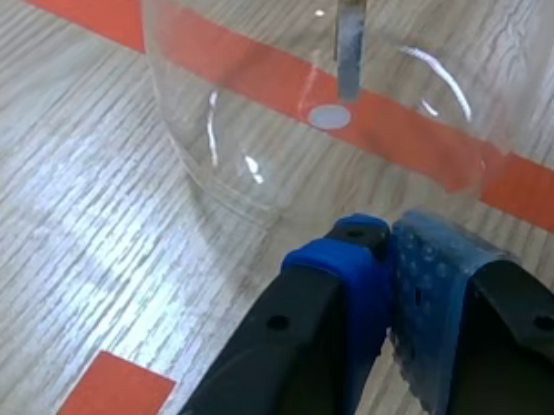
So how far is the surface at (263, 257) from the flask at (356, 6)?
6.4 cm
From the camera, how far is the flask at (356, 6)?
16.1 cm
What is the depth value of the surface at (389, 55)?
21.6 cm
